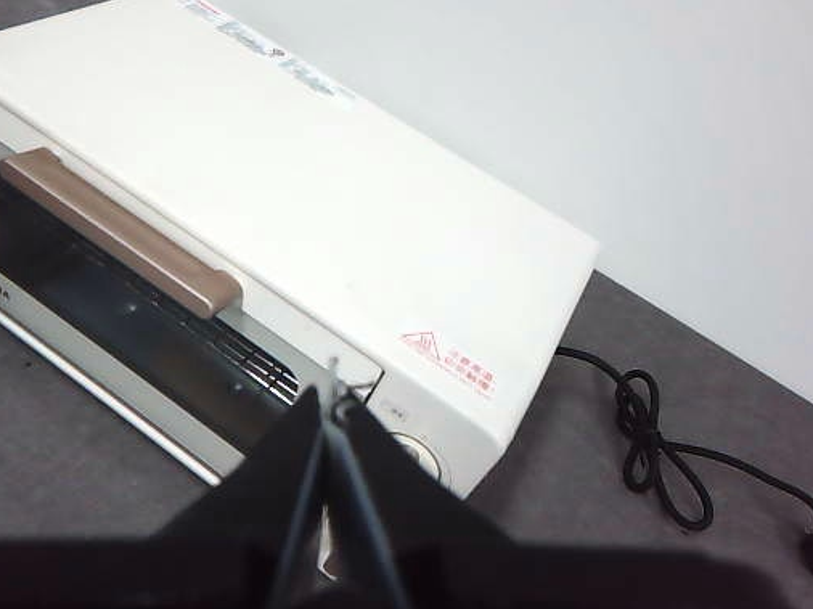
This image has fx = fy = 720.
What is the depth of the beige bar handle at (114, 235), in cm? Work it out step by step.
True size ≈ 2.2 cm
Edge pixels: (105, 250), (130, 214)
Size in pixels = √((130 − 105)² + (250 − 214)²) = 44 px
Distance from the camera = focal length × true size / size in pixels = 720 × 2.2 / 44 = 36.0 cm
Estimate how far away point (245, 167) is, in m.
0.406
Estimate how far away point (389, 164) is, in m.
0.458
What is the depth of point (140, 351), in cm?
43.8
